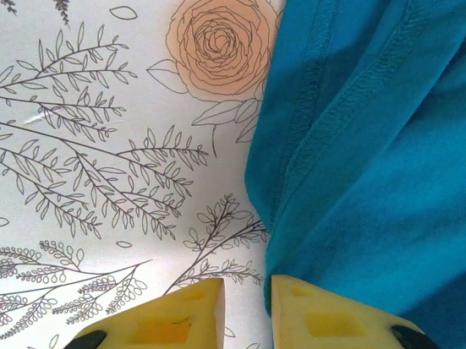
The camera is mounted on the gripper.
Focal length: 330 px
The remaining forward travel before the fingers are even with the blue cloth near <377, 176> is 3.1 centimetres.
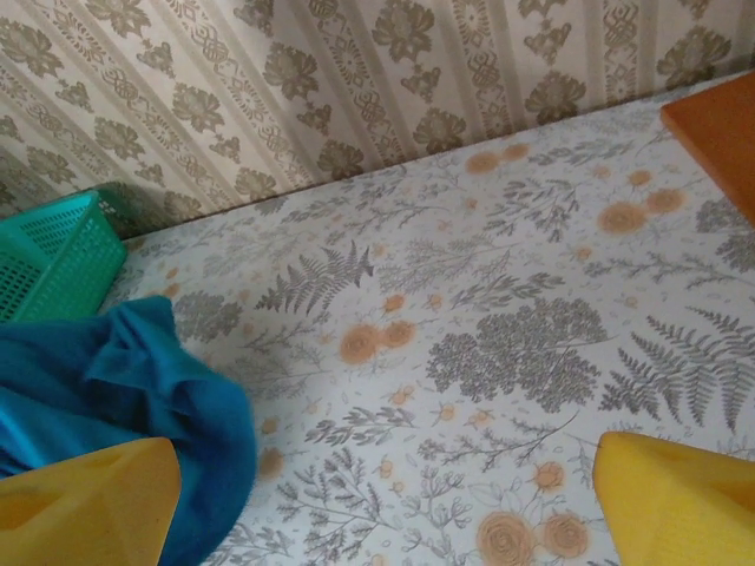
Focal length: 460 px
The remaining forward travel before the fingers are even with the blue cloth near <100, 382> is 21.1 centimetres.
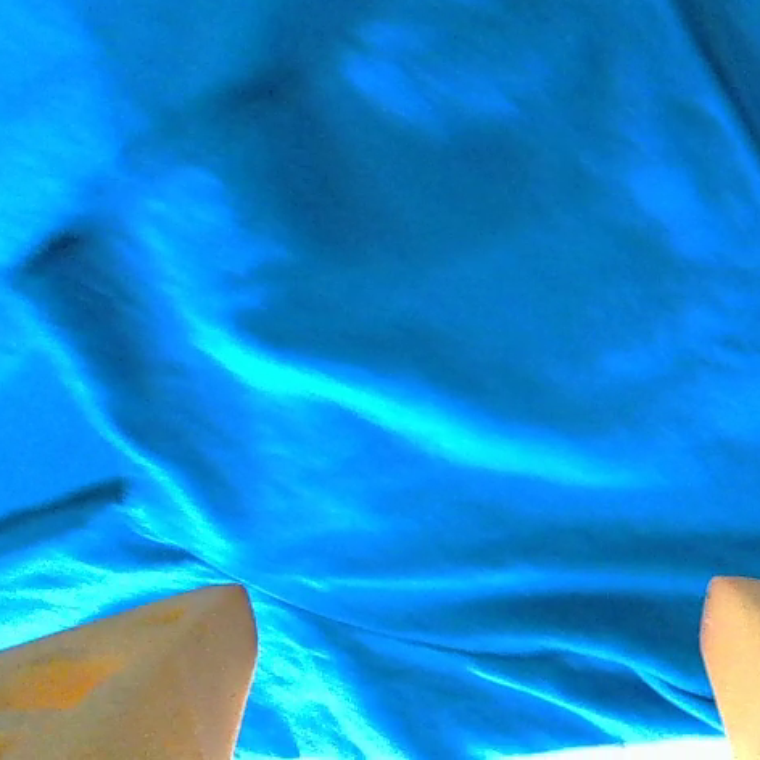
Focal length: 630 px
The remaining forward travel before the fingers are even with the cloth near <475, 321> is 6.5 centimetres.
